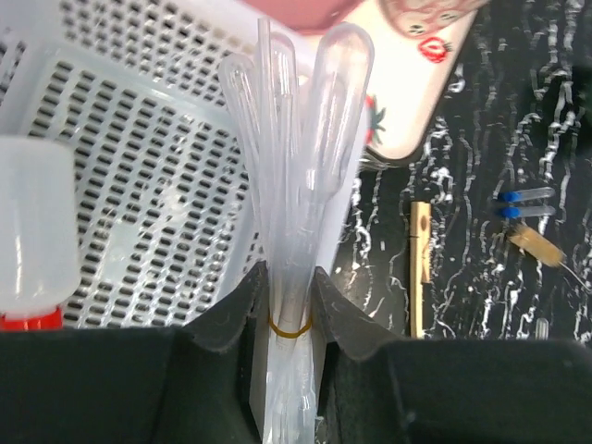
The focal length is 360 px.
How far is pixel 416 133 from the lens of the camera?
15.35 inches

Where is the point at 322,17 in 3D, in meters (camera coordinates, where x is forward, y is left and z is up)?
(0.345, -0.024, 0.201)

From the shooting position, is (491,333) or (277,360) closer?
(277,360)

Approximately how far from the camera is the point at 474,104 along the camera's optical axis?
0.439 m

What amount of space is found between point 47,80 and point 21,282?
0.151 m

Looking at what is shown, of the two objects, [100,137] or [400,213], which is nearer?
[100,137]

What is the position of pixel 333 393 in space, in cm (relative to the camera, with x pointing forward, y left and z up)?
(7.4, -0.7, -3.5)

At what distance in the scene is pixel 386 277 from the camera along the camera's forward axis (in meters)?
0.394

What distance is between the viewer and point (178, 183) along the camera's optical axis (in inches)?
12.05

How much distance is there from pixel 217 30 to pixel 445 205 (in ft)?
1.035

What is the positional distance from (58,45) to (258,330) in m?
0.289

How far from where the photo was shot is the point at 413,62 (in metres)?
0.398

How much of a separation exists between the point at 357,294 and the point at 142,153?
0.811ft

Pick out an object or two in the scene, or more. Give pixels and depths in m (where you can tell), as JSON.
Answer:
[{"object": "red nozzle", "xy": [33, 320], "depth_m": 0.230}, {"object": "yellow rubber band", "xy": [290, 335]}]

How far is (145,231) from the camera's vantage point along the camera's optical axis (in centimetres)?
29.7

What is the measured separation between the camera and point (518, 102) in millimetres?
469

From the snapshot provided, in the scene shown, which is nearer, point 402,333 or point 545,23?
point 402,333

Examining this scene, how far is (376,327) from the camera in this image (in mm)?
83
